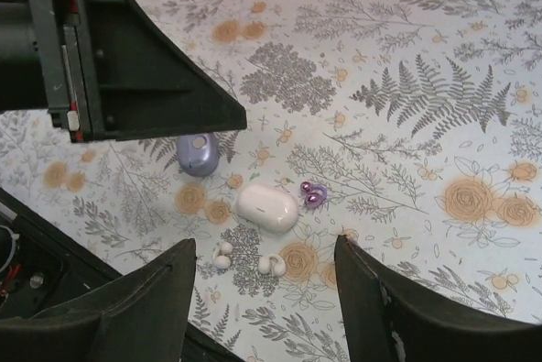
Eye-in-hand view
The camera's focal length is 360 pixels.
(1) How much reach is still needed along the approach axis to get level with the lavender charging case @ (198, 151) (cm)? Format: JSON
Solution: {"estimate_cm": 22.1}
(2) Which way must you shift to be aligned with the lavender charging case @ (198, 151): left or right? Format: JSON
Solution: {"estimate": "left"}
